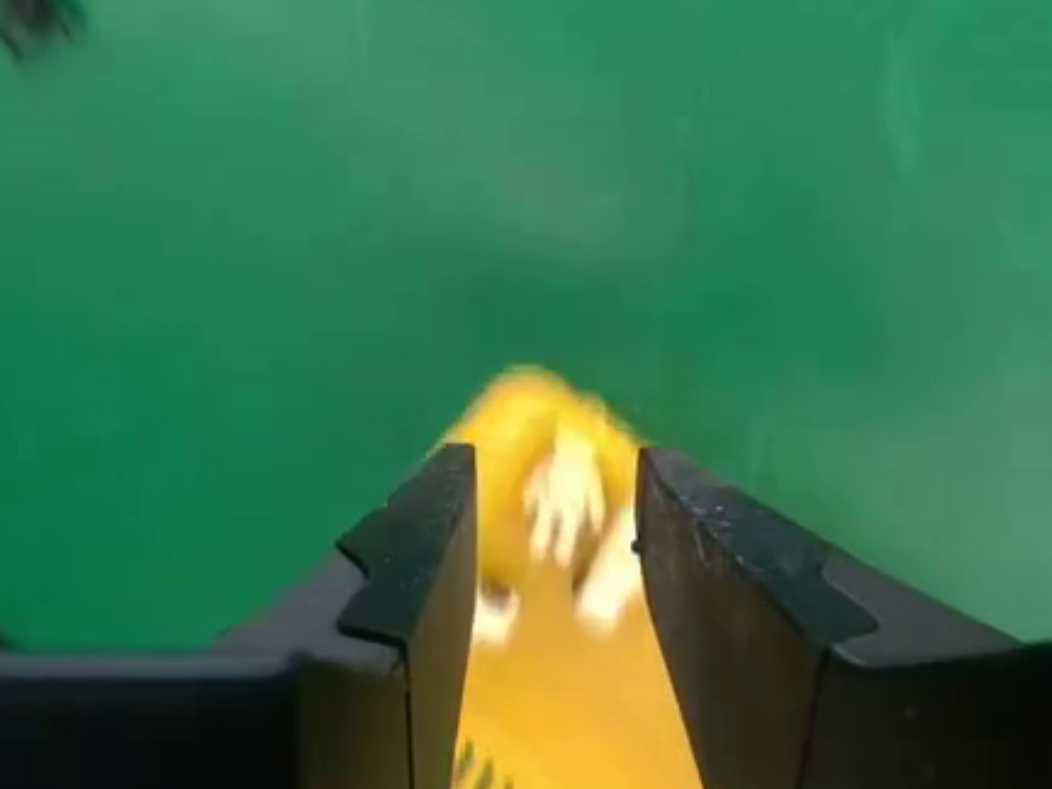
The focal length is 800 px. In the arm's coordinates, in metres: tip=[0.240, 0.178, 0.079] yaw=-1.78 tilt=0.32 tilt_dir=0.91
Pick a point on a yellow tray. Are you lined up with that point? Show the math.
Yellow tray: at (541, 444)
Where the gripper would land: (643, 361)
Error right in the picture ≈ -0.022 m
Error up in the picture ≈ -0.019 m
Picture right, in the arm's axes = (cos(yaw), sin(yaw)) = (cos(-1.78), sin(-1.78)) = (-0.208, -0.978)
Picture up, in the arm's axes = (-sin(yaw), cos(yaw)) = (0.978, -0.208)
Move = error right · picture right + error up · picture up = -0.022 · (-0.208, -0.978) + (-0.019) · (0.978, -0.208) = (-0.014, 0.025) m
Target = tip + move = (0.240, 0.178) + (-0.014, 0.025) = (0.226, 0.203) m
Distance to move = √((-0.014)² + 0.025²) = 0.029 m
Lined up (within 0.02 m)? 0.029 ≥ 0.02, so no
